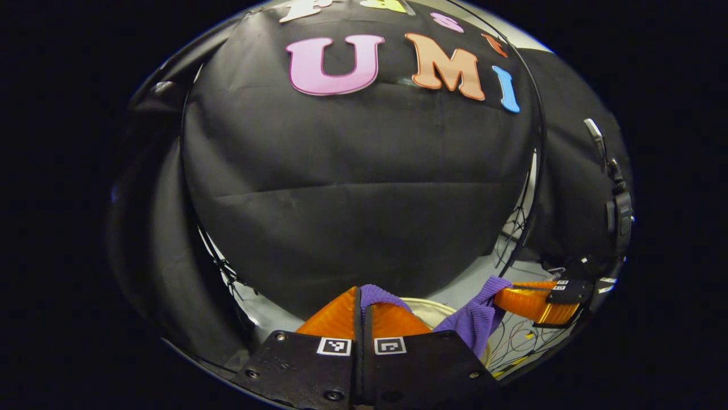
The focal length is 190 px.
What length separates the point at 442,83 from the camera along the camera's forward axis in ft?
1.281

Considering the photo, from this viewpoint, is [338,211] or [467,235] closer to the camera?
[338,211]

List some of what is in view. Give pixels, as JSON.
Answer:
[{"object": "purple ribbed garment", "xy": [475, 319]}]

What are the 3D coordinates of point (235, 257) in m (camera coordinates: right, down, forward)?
(-0.394, 0.170, 0.439)

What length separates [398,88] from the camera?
0.396 meters

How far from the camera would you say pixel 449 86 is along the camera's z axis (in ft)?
1.297

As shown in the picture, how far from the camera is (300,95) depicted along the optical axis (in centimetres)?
36.2

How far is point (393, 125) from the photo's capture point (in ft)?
1.422

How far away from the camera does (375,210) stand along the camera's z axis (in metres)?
0.492

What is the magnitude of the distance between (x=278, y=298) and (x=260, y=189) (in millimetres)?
466

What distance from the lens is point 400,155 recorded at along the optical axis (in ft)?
1.499

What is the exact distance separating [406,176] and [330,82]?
36.1 centimetres

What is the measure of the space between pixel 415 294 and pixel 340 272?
0.405 meters

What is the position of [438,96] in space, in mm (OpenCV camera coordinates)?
(224, -380, 413)

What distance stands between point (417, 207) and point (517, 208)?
0.752m

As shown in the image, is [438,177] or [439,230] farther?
[439,230]

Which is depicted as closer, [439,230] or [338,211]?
[338,211]

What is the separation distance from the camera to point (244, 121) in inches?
13.26
